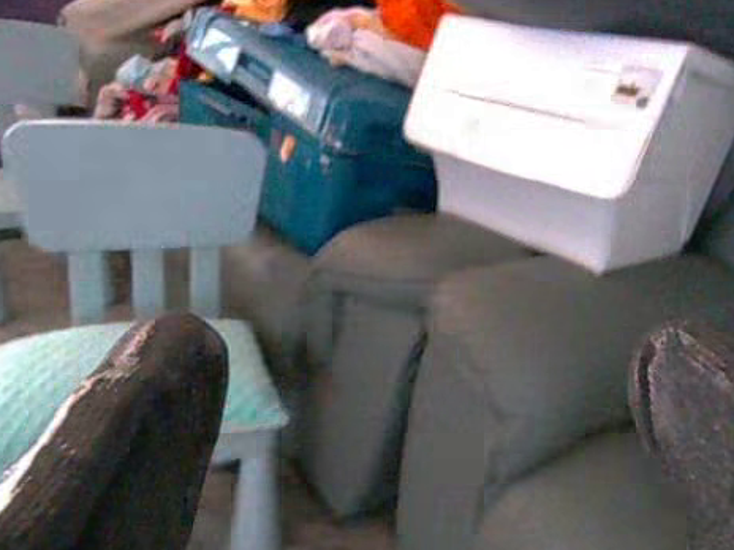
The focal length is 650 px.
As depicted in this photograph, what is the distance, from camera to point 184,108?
4.192 ft

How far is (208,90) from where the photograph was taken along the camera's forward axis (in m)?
1.207

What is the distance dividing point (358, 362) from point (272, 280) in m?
0.188

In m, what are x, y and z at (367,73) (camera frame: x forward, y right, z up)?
(1.024, 0.002, 0.317)

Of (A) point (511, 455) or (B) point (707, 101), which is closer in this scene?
(A) point (511, 455)

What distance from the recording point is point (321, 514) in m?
1.036

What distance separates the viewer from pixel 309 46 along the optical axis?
107.0 cm

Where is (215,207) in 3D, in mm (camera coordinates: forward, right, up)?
(982, -228, 100)

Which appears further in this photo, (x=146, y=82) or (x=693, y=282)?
(x=146, y=82)

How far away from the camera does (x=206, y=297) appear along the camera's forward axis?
1020 mm

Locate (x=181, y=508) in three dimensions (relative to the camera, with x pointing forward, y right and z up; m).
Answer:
(0.081, -0.024, -0.030)

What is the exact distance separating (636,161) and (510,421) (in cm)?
33.3

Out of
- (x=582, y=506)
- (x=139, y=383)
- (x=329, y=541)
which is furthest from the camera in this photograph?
(x=329, y=541)

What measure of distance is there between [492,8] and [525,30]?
5.1cm

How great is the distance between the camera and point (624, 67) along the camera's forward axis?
0.735 m

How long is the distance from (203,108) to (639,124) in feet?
2.633

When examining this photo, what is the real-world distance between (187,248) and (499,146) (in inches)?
19.74

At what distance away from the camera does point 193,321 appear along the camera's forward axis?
93 millimetres

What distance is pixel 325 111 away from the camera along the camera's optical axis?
3.065 feet

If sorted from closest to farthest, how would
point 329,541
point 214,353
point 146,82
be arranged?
point 214,353 < point 329,541 < point 146,82

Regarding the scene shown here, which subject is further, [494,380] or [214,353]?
[494,380]

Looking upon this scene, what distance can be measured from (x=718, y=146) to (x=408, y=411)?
588mm

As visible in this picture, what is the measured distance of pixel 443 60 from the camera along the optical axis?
89.3 cm
